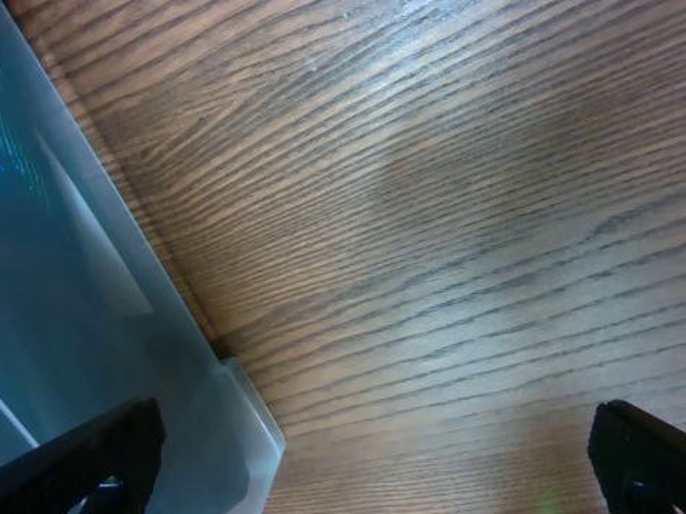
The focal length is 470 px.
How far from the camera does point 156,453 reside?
98 mm

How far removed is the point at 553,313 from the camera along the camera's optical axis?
7.37 inches

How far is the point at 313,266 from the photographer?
0.213m

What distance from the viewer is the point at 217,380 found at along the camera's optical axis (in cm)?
25.0

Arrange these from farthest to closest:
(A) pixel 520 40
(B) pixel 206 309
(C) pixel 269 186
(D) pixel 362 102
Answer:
(B) pixel 206 309 → (C) pixel 269 186 → (D) pixel 362 102 → (A) pixel 520 40

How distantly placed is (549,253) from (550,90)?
6.1 centimetres

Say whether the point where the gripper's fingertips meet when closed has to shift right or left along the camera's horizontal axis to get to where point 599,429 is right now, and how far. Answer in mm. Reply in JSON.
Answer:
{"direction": "right", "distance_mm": 45}

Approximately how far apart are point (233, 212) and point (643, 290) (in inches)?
6.87

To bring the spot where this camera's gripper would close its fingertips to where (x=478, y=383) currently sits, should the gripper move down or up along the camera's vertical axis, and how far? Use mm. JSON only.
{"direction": "down", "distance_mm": 25}

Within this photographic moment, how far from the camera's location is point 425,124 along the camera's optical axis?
17.1 cm

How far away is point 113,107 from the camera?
0.209m

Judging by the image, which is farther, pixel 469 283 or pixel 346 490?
pixel 346 490

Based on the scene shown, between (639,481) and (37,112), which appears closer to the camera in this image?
(639,481)

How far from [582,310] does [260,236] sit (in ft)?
0.467

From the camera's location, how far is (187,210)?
221 millimetres

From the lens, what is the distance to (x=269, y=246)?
0.707 feet

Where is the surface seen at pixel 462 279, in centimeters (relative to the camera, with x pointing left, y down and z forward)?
(-5.1, 0.9, 19.3)

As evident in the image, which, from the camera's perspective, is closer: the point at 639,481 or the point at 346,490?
the point at 639,481

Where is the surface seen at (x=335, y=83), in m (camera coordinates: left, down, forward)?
(0.003, -0.066, 0.175)

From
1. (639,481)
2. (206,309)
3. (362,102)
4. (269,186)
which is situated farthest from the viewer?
(206,309)

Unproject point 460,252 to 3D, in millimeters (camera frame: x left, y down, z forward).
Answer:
(-49, -2, 188)

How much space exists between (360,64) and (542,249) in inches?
3.89

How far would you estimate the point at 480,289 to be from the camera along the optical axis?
0.632ft

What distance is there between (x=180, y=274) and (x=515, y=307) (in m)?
0.161

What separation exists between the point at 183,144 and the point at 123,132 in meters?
0.030

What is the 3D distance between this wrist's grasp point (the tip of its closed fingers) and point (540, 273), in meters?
0.117

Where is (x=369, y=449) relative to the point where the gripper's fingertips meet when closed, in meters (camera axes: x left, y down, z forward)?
(-0.008, 0.070, 0.157)
